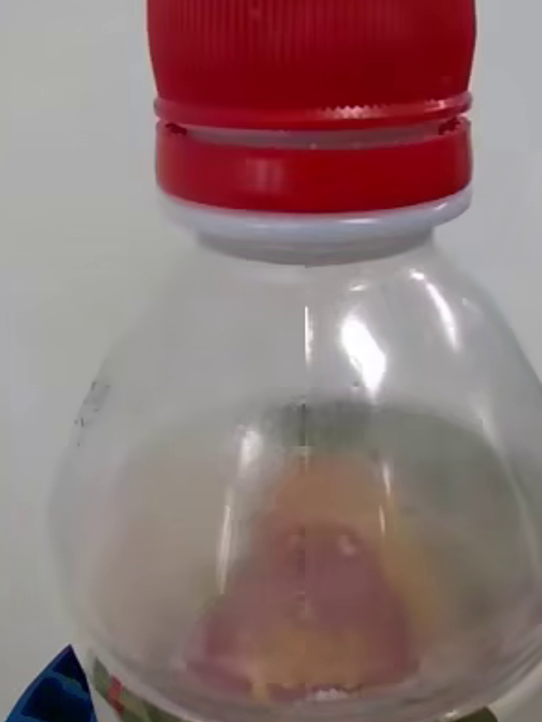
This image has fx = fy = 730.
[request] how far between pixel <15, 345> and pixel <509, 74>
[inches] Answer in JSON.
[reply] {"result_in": 13.4}
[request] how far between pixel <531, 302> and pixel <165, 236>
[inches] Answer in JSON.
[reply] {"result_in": 13.2}
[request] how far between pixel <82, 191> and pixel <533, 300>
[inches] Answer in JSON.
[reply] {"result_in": 14.7}
